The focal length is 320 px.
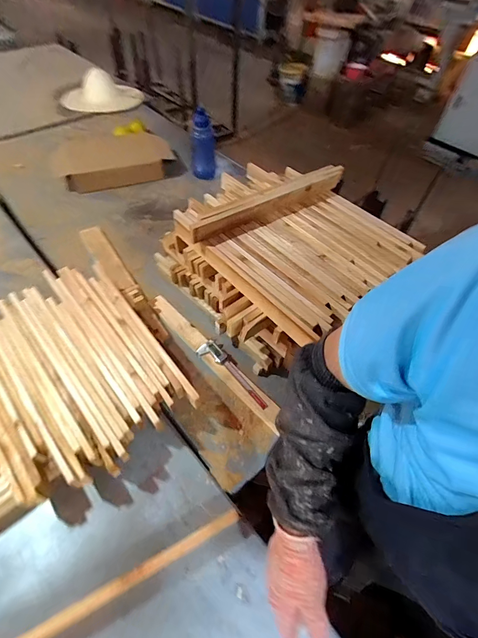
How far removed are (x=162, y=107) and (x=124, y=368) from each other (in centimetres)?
240.9

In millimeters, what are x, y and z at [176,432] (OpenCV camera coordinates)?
(-139, 252, 714)

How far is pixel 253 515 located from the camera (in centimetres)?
113.1

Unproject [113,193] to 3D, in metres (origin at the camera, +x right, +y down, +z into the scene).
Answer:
(-0.492, -0.494, 1.263)

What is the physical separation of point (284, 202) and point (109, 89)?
1.473 m

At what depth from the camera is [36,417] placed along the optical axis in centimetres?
63.3

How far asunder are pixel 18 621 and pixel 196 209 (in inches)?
35.35

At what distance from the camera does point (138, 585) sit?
1.758 feet

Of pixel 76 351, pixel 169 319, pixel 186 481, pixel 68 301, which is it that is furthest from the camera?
pixel 169 319

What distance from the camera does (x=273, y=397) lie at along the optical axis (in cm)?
83.1

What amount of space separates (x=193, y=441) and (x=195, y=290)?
1.336 feet

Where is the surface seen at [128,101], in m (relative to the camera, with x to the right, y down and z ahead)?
(-0.595, -1.175, 1.740)

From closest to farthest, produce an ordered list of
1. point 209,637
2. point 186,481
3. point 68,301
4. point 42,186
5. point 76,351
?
point 209,637 < point 186,481 < point 76,351 < point 68,301 < point 42,186

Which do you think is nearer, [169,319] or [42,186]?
[169,319]

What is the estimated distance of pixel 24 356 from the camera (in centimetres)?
71.1

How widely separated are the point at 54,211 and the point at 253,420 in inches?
42.10

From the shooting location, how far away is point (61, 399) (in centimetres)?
65.7

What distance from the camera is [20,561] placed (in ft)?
1.898

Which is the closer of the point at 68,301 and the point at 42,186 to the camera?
the point at 68,301

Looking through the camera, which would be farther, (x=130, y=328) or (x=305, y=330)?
(x=130, y=328)

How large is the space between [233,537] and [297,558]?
0.249 meters

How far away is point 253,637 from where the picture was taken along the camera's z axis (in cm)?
52.6

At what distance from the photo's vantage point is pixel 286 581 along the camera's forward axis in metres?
0.402
